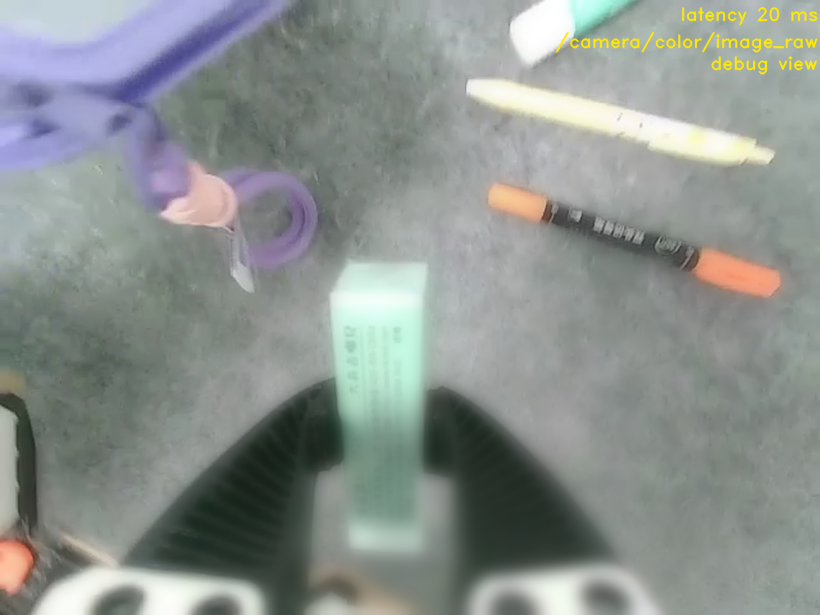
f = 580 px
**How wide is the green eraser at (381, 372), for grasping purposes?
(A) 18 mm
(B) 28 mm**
(A)

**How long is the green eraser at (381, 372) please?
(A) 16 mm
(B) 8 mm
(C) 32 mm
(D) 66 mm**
(D)

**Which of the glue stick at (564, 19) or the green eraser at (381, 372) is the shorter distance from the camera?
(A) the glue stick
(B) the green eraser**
(B)

